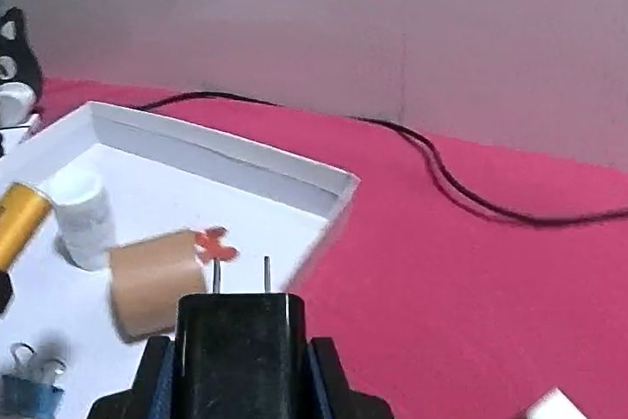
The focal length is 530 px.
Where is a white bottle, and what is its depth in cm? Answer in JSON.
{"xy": [86, 217], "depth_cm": 30.5}
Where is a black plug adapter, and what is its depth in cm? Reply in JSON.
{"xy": [241, 390], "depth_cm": 10.4}
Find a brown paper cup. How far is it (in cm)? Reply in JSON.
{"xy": [155, 286], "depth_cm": 26.6}
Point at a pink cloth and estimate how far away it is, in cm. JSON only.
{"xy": [590, 321], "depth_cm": 25.9}
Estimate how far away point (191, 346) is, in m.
0.110
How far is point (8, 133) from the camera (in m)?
0.474
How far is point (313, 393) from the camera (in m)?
0.103
